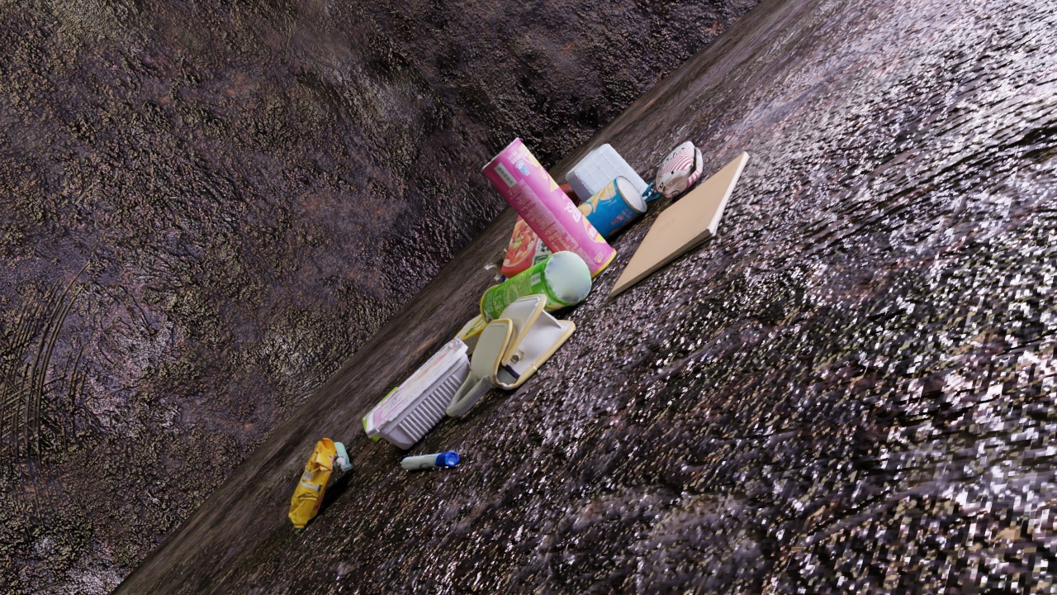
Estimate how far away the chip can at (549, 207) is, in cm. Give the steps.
Edges: (498, 153), (600, 272)
True span across the line of sight: about 21.7 cm
Span in the image = sqrt((600 - 498)^2 + (272 - 153)^2) = 157 px
Focal length: about 760 px
Depth = focal length * true span / span in the image = 760 * 21.7 / 157 = 105.0 cm
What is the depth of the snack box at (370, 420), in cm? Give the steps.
Edges: (394, 386), (374, 441)
True span across the line of sight: about 9.9 cm
Span in the image = sqrt((394 - 374)^2 + (441 - 386)^2) = 59 px
Depth = focal length * true span / span in the image = 760 * 9.9 / 59 = 127.5 cm
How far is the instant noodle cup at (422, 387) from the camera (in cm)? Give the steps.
Edges: (368, 436), (467, 347)
True span across the line of sight: about 18.3 cm
Span in the image = sqrt((467 - 368)^2 + (436 - 347)^2) = 133 px
Depth = focal length * true span / span in the image = 760 * 18.3 / 133 = 104.6 cm
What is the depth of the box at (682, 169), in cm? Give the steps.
Edges: (698, 149), (659, 191)
True span across the line of sight: about 8.3 cm
Span in the image = sqrt((698 - 659)^2 + (191 - 149)^2) = 57 px
Depth = focal length * true span / span in the image = 760 * 8.3 / 57 = 110.7 cm
